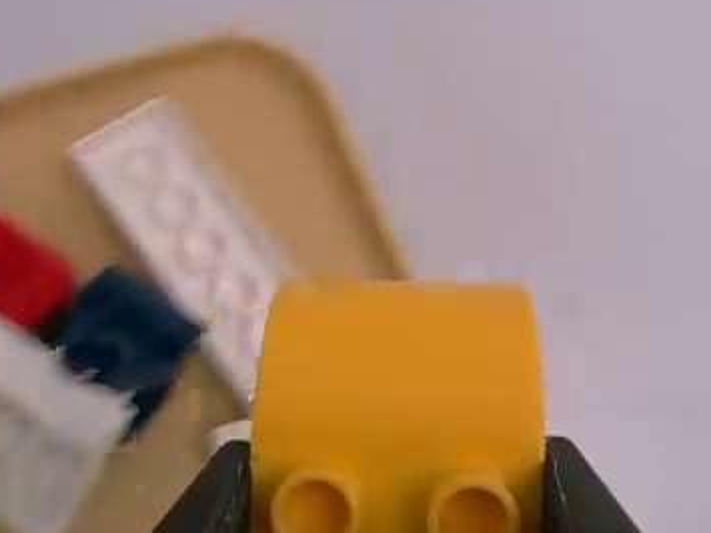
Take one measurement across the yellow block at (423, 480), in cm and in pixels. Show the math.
Actual span: about 3.1 cm
Edge pixels: (253, 478), (539, 482)
Span in pixels = sqrt((539 - 253)^2 + (482 - 478)^2) = 286 px
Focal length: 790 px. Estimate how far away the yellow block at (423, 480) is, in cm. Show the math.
Depth = focal length * actual span / span in pixels = 790 * 3.1 / 286 = 8.6 cm
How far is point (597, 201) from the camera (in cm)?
27.5
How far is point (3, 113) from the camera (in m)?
0.242
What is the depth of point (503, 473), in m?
0.083
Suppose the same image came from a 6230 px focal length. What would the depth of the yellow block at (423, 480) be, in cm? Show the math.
Depth = focal length * actual span / span in pixels = 6230 * 3.1 / 286 = 67.5 cm
